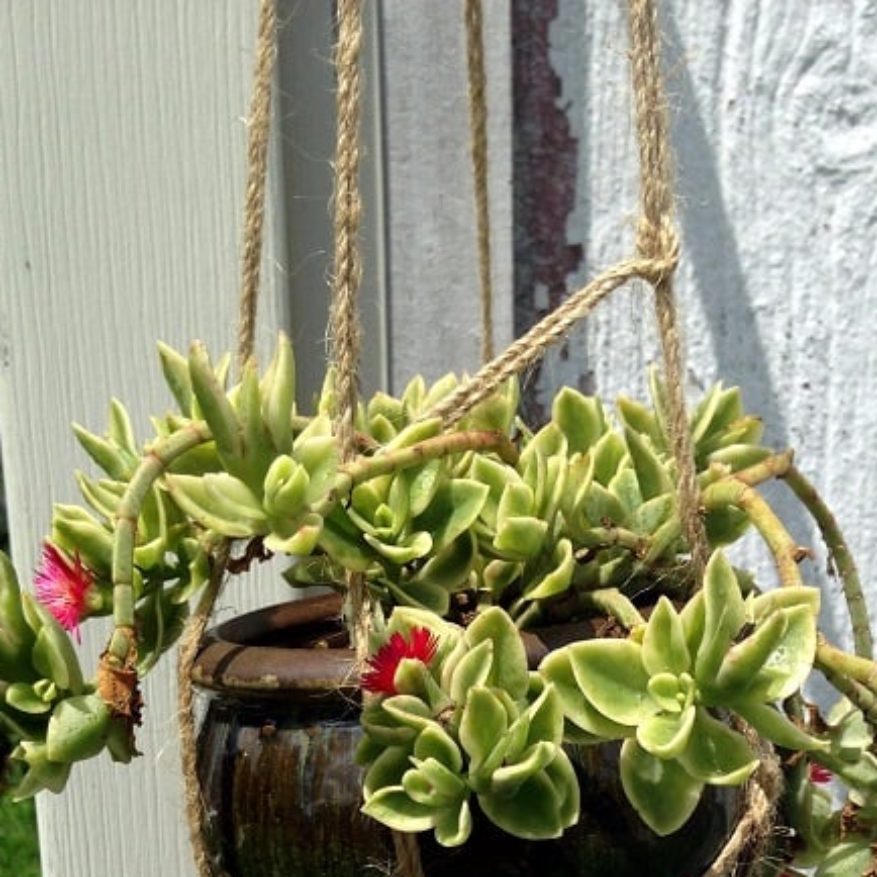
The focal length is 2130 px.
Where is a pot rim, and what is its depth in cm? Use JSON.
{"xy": [324, 657], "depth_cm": 56.3}
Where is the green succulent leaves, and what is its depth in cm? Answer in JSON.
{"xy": [688, 690], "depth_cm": 52.6}
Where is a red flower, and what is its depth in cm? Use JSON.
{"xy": [63, 587], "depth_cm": 59.3}
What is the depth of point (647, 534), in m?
0.595
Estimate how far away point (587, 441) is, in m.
0.633
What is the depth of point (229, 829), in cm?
57.9
